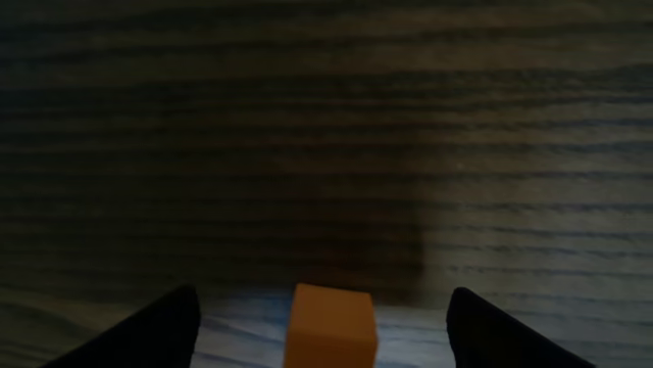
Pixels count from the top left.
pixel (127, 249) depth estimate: 11.4 cm
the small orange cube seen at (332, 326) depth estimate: 9.2 cm
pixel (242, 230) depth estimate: 11.0 cm
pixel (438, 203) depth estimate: 10.6 cm
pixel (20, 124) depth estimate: 10.7 cm
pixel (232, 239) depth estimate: 11.1 cm
